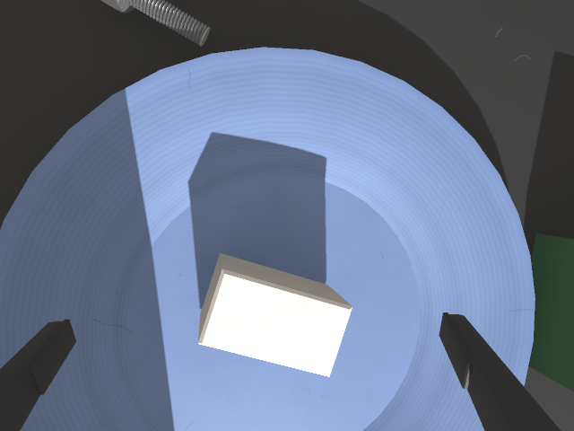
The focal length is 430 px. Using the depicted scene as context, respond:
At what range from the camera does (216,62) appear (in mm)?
152

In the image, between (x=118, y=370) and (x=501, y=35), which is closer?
(x=118, y=370)

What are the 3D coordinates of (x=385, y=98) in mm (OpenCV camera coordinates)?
(38, -45, 165)

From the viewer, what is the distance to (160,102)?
151 mm

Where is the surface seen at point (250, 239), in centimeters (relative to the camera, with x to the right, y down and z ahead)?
(-1.5, 0.9, 17.2)

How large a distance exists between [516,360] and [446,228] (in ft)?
0.211

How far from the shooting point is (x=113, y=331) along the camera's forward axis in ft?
0.537

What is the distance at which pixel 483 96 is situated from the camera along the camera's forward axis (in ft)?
0.622

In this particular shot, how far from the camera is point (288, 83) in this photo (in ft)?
0.523

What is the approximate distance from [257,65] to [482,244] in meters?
0.116

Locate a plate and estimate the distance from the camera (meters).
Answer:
[278,200], 0.173 meters

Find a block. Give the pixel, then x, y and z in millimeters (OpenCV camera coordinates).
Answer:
(273, 316), at (-5, 33, 140)

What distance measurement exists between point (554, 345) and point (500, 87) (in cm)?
11.2

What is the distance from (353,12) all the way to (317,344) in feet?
0.432

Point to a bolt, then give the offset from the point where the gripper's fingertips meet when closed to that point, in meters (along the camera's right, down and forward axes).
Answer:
(167, 17), offset (-0.035, -0.100, 0.044)

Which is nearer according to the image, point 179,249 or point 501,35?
point 179,249

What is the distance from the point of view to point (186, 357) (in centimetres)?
17.1

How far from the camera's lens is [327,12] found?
17.5cm

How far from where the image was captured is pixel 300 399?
0.180 m
